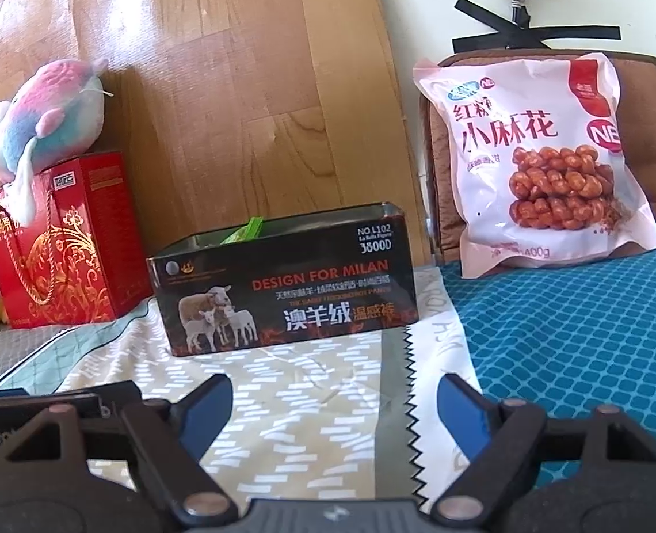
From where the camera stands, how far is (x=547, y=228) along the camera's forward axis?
349 mm

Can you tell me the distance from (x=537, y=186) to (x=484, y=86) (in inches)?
4.59

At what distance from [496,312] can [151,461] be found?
273mm

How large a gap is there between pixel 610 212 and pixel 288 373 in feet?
1.050

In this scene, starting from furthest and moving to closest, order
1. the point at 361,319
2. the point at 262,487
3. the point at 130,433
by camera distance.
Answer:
1. the point at 361,319
2. the point at 262,487
3. the point at 130,433

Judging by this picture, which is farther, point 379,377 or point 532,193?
point 532,193

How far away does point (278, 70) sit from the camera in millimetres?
453

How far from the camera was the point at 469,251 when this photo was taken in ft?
1.289

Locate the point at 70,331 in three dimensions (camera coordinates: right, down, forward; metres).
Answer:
(-0.294, 0.072, 0.423)

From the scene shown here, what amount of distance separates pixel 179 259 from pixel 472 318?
22.0 cm

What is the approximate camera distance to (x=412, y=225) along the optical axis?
20.04 inches

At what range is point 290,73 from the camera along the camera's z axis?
45.2 centimetres

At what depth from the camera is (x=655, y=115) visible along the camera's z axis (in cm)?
40.6

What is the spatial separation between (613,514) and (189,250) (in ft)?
1.021

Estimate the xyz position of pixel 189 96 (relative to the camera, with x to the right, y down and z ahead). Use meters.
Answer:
(-0.169, -0.208, 0.478)

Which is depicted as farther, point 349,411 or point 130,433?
point 349,411

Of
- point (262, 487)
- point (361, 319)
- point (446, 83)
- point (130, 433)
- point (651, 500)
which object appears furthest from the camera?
point (446, 83)

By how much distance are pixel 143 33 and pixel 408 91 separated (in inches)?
13.63

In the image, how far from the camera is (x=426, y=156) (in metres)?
0.472

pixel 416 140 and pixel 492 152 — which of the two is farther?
pixel 416 140

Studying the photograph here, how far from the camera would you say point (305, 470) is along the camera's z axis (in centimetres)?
18.5

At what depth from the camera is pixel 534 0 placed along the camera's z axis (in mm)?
404

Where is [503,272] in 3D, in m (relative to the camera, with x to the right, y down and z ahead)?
(0.159, 0.005, 0.367)
